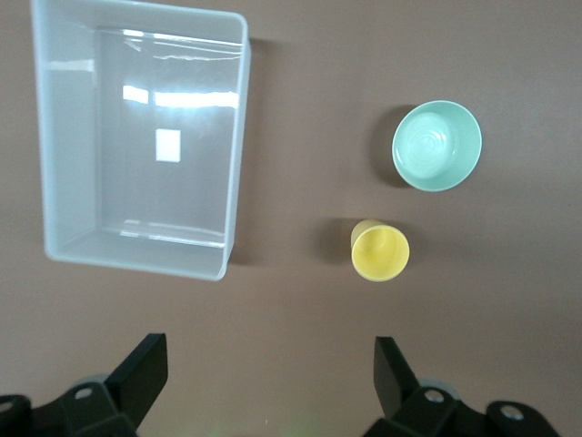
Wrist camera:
Prompt: Would nudging the camera leftward bring the bowl seen at (437,141) closer to the middle of the view?
Response: No.

Prompt: To lose sight of the bowl seen at (437,141) as quickly as possible by panning, which way should the camera go, left or right?
Response: Left.

Prompt: Suppose a hand presses on the camera-view right side of the cup seen at (380,250) and shoves it sideways; will the cup seen at (380,250) go toward the gripper or away from the gripper?
Response: Toward the gripper.

Prompt: Would you agree or disagree that, from the camera's view, the cup seen at (380,250) is not on the gripper's left?
Response: Agree.

